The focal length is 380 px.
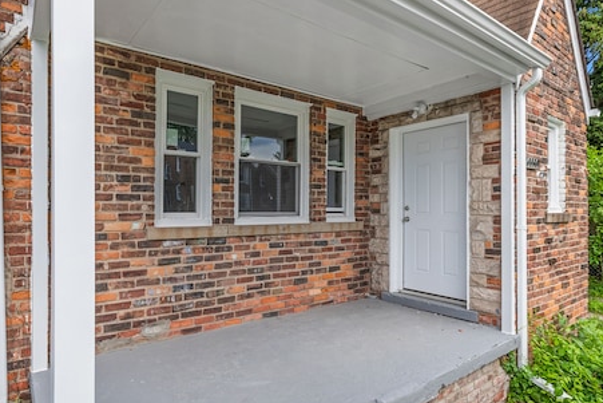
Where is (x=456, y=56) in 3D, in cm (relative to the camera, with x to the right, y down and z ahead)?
(129, -121, 329)

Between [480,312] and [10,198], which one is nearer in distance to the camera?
[10,198]

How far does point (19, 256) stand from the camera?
234cm

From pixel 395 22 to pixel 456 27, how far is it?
1.83 ft

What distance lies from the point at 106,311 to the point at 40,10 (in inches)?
83.5

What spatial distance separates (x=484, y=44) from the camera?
3056mm

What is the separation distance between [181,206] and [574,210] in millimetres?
4745

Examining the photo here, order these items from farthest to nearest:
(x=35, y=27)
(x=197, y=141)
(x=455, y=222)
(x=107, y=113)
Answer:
(x=455, y=222) > (x=197, y=141) > (x=107, y=113) > (x=35, y=27)

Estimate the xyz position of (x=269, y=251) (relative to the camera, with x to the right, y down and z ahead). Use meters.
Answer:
(-0.35, 0.52, 3.89)

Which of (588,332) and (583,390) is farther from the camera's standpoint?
(588,332)

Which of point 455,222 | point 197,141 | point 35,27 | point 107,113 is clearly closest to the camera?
point 35,27

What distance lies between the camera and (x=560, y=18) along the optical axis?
15.7ft

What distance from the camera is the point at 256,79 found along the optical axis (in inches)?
150

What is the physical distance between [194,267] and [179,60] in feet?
6.09

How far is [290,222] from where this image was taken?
4.10 m

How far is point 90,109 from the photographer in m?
1.32

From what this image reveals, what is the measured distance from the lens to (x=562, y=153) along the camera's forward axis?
4798mm

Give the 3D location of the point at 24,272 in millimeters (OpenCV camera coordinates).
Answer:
(-1820, 466, 2352)

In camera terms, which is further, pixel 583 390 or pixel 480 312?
pixel 480 312

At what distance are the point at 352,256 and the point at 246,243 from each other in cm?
155

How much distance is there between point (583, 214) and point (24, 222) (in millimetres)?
6171

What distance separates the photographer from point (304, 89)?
4.17 meters

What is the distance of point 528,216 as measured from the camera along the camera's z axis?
3.86 meters
